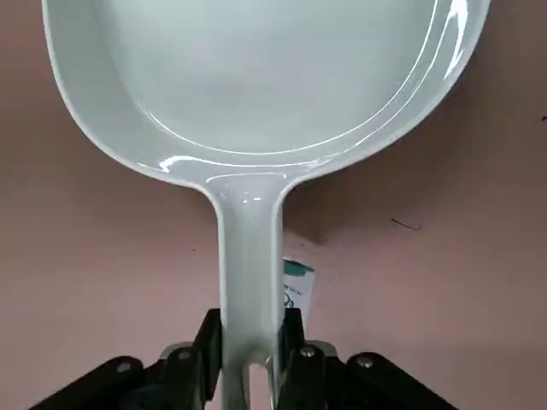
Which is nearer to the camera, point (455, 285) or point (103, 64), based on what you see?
point (103, 64)

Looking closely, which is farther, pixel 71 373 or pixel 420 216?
pixel 71 373

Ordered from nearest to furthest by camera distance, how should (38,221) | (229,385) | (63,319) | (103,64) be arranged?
1. (229,385)
2. (103,64)
3. (38,221)
4. (63,319)

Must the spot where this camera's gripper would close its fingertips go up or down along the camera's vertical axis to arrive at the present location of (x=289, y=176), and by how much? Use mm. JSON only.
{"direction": "up", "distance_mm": 69}

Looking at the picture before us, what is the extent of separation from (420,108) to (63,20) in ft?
0.62

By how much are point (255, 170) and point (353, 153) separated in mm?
53

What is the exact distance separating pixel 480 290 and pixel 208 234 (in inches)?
7.61

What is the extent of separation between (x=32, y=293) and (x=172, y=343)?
0.14 m

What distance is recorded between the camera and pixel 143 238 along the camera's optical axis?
0.871 ft

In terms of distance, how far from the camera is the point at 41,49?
244 mm

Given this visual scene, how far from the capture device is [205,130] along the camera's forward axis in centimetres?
21.2

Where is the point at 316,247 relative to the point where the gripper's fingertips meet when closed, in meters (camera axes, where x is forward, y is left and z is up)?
(0.079, -0.038, 0.026)

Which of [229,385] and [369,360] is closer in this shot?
[369,360]

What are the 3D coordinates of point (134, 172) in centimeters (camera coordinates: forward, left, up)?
(25.3, 10.7, 2.6)

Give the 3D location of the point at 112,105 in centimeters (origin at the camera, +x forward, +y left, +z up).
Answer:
(19.0, 9.4, 5.8)

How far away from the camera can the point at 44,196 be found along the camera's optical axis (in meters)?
0.28

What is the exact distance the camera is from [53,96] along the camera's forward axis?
252 mm

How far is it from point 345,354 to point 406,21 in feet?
0.75

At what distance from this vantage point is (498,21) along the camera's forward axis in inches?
7.11

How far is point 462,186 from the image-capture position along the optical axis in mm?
205

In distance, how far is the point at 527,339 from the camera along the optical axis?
218 millimetres

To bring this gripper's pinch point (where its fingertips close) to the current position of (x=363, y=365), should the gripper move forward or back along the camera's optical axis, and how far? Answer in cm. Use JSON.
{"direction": "back", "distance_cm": 5.6}

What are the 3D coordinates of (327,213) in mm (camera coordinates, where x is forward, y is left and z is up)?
(227, -36, -5)

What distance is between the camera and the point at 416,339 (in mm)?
235

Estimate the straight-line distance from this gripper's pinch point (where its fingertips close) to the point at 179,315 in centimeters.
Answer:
14.5

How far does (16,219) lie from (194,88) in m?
0.21

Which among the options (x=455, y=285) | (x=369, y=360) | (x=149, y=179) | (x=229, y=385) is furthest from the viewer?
(x=149, y=179)
